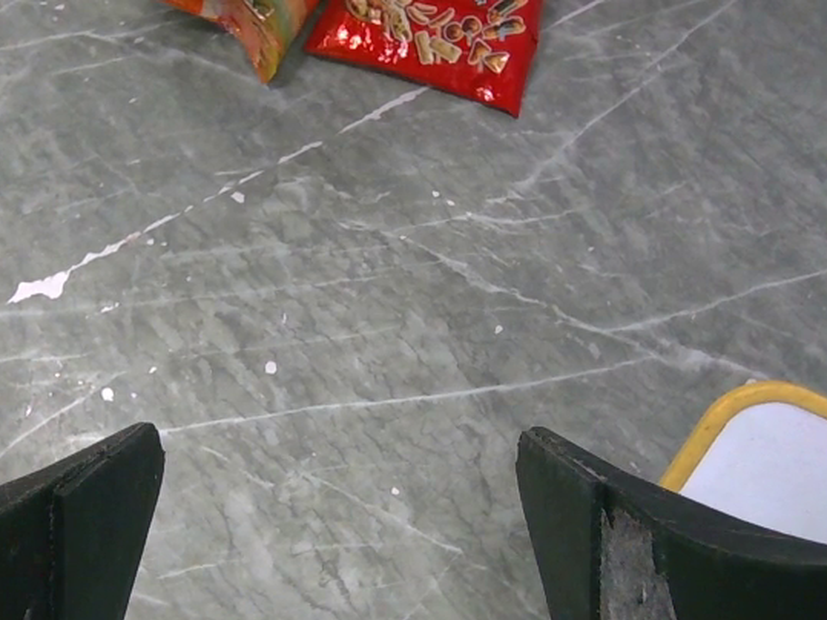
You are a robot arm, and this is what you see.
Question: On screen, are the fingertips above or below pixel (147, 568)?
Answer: above

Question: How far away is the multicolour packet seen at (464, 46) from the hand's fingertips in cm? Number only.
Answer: 31.2

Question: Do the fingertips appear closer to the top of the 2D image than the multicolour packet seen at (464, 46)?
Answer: no

